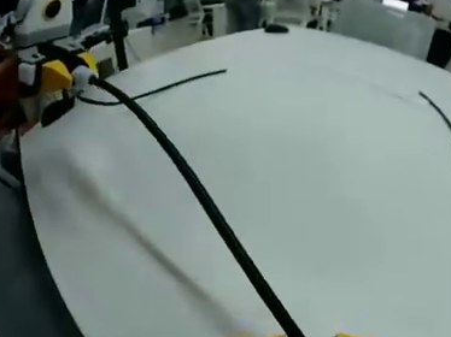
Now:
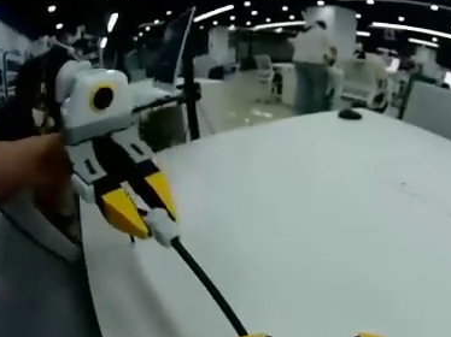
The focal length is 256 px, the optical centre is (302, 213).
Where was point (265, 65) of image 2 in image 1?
[195, 8]
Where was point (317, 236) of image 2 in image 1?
[238, 107]
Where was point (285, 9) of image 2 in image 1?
out of view
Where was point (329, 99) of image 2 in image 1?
hidden
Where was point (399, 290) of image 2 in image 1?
[322, 137]
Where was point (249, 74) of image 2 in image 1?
[178, 21]
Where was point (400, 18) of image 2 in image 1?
out of view
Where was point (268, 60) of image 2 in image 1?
[197, 2]
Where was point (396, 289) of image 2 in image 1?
[318, 136]
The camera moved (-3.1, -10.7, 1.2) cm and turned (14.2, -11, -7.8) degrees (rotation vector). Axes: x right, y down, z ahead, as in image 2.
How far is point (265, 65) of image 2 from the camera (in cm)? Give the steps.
In image 1: (195, 8)
Lens distortion: too large to triangulate
Depth ≈ 435.2 cm
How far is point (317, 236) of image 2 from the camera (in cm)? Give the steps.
In image 1: (238, 107)
Lens distortion: too large to triangulate
Depth ≈ 37.3 cm
